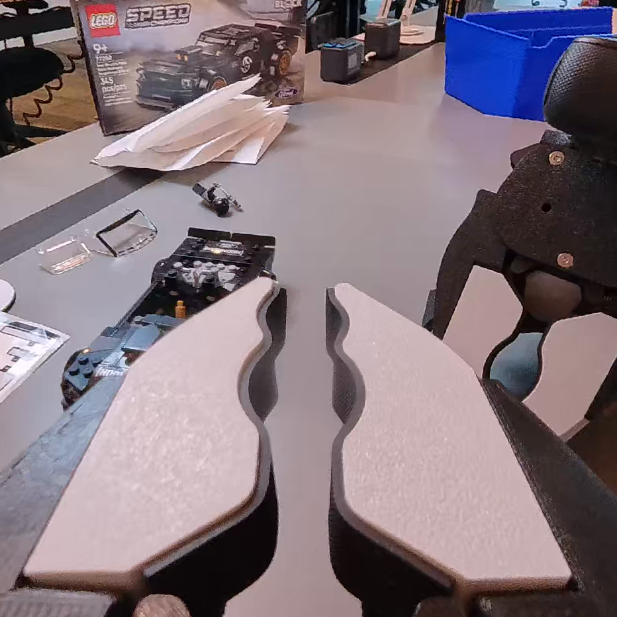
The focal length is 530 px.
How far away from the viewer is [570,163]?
0.714 feet

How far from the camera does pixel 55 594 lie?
0.196 feet

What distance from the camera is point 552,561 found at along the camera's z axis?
0.06 meters

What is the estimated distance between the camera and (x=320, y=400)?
0.28 m

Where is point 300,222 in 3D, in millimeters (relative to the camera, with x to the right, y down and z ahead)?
(-6, -71, 452)

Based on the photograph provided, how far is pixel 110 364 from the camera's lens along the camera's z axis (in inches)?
10.37

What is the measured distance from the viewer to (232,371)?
9.5 cm

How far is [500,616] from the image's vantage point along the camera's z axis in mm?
58

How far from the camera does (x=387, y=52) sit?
1015mm

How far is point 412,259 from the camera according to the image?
1.316ft
